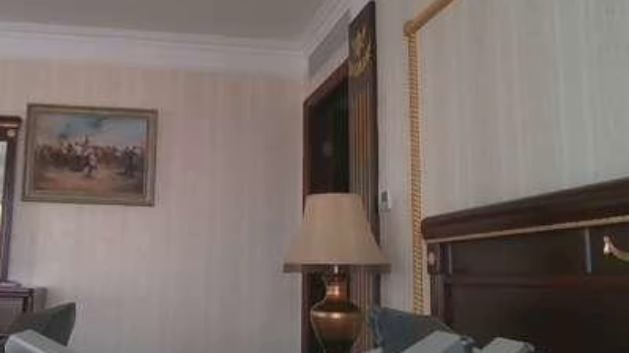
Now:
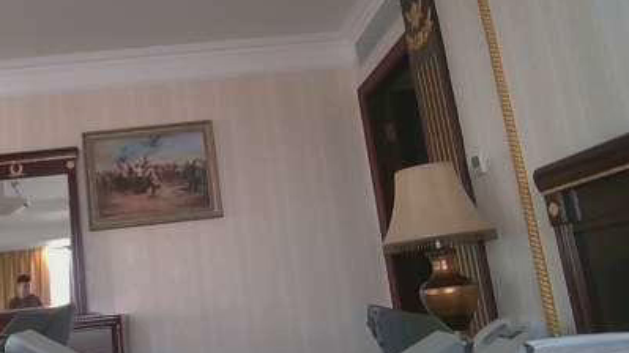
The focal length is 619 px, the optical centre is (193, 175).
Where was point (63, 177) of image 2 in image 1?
[3, 144]
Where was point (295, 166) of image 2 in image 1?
[231, 167]
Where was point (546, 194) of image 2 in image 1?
[428, 243]
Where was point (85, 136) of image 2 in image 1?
[31, 107]
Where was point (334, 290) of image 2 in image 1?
[249, 292]
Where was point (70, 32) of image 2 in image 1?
[27, 3]
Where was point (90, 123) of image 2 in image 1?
[38, 95]
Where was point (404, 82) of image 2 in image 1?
[344, 104]
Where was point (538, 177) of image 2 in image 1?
[426, 225]
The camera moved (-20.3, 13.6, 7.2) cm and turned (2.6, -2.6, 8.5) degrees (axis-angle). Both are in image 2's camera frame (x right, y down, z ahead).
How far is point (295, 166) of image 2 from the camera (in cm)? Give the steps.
Same point in image 1: (231, 167)
Lens distortion: small
Without the rotation = (231, 167) rotated by (-2.6, 2.6, -8.5) degrees = (260, 187)
Shift in x = 260 - 295 = -35 px
Pixels from centre = 260 - 193 = 67 px
Depth = (focal length * move right - pixels from centre * move ahead) / shift = (619 * (-20.3) - 67 * 7.2) / (-35) = (-12565.7 - 482.4) / (-35) = -13048.1 / (-35) = 372.8 cm
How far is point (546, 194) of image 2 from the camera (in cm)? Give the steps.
Same point in image 1: (428, 243)
Lens distortion: small
Without the rotation = (428, 243) rotated by (-2.6, 2.6, -8.5) degrees = (472, 235)
Shift in x = 472 - 546 = -74 px
Pixels from centre = 472 - 193 = 279 px
Depth = (focal length * move right - pixels from centre * move ahead) / shift = (619 * (-20.3) - 279 * 7.2) / (-74) = (-12565.7 - 2008.8) / (-74) = -14574.5 / (-74) = 197.0 cm
